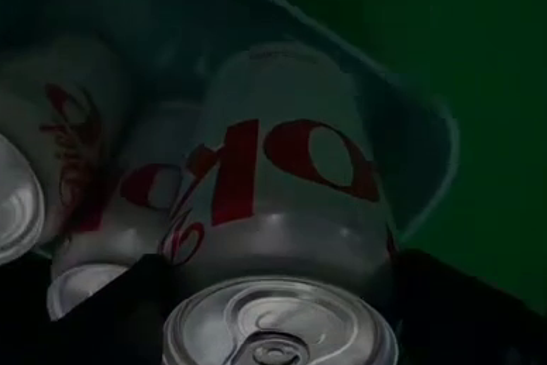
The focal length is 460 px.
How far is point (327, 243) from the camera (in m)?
0.09
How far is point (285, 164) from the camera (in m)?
0.10
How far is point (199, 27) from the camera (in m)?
0.23
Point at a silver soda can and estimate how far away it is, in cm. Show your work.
Location: (281, 344)
Endpoints: (166, 234), (390, 224)
Span in pixels = sqrt((390 - 166)**2 + (234 - 224)**2) = 224 px
Actual span ~ 5.2 cm
Depth = focal length * actual span / span in pixels = 460 * 5.2 / 224 = 10.7 cm
